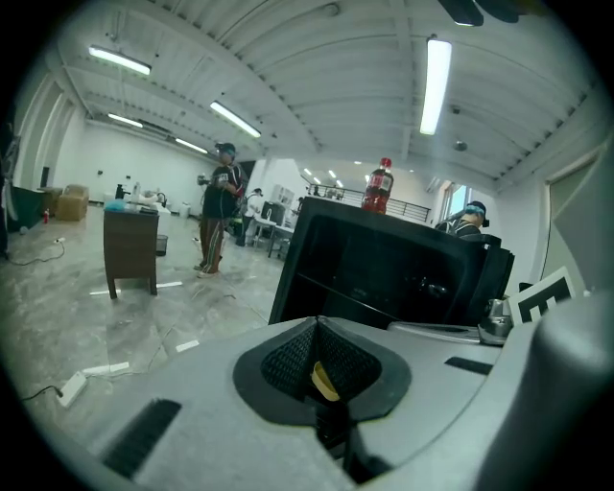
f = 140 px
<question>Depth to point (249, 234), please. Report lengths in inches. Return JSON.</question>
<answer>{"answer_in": 125.2}</answer>
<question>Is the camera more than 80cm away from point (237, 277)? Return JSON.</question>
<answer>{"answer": true}</answer>
